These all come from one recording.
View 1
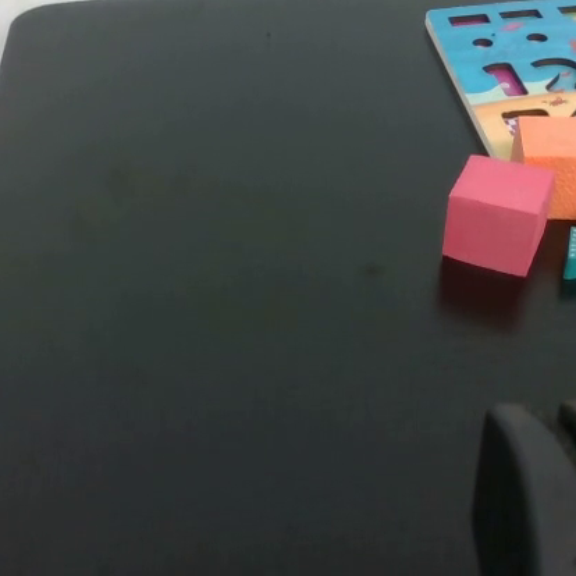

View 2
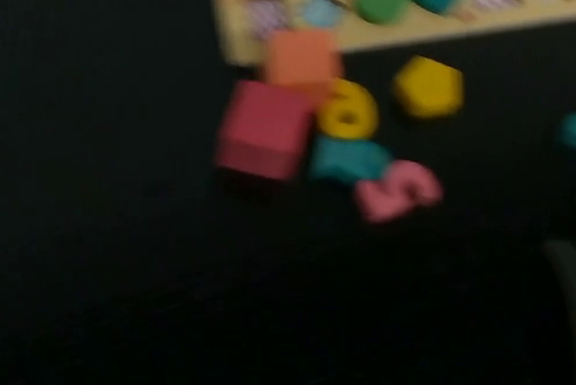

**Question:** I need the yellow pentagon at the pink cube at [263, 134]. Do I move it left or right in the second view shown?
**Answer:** left

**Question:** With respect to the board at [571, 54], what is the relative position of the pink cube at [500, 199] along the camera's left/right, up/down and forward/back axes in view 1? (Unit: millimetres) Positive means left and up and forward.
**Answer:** 78, -83, -127

